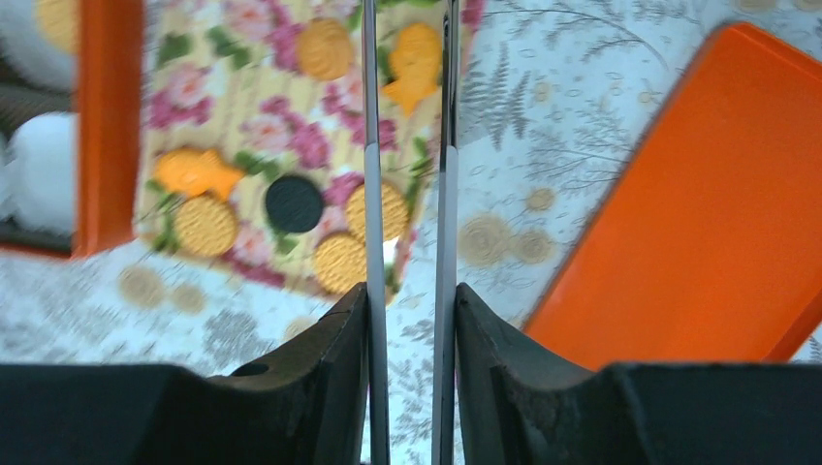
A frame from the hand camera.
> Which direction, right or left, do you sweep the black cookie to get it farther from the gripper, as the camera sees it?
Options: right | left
left
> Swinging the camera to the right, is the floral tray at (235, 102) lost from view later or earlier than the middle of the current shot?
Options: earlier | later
earlier
